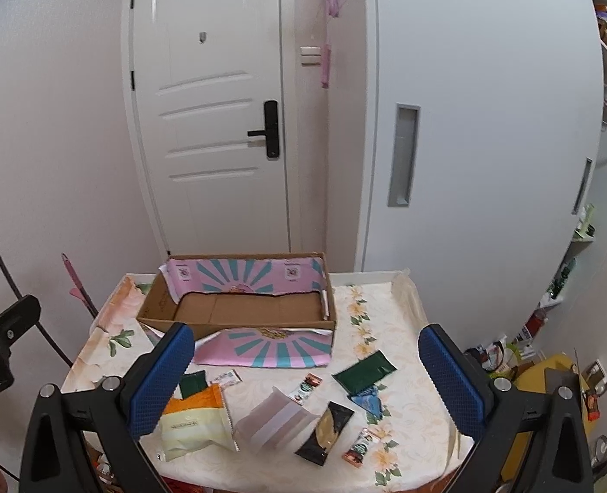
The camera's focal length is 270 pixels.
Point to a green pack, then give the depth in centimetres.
(363, 371), 38 cm
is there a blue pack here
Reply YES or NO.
YES
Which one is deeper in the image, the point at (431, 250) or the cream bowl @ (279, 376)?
There isn't a cream bowl in this view.
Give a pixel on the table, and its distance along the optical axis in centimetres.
(413, 440), 27 cm
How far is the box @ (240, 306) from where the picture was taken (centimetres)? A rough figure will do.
51 cm
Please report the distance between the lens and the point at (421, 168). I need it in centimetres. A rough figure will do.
45 cm
